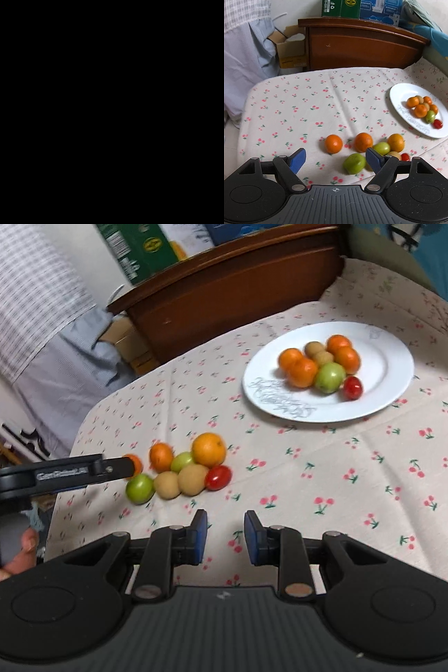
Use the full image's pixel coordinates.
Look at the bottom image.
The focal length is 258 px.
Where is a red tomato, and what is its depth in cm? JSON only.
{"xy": [217, 477], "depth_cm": 22.0}
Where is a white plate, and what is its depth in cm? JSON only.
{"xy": [395, 375], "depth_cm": 21.0}
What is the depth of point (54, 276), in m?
0.469
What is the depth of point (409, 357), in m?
0.210
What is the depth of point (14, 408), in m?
0.654
